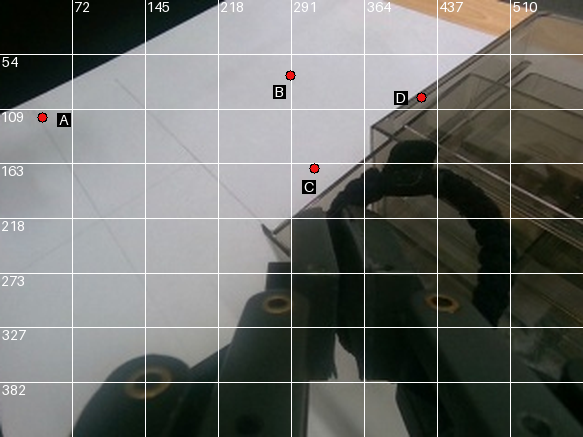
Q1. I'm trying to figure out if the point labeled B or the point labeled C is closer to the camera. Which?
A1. the point labeled C

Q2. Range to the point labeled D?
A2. about 18.5 cm

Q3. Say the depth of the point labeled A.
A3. about 43.3 cm

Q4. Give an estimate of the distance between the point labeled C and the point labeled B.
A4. about 13.5 cm

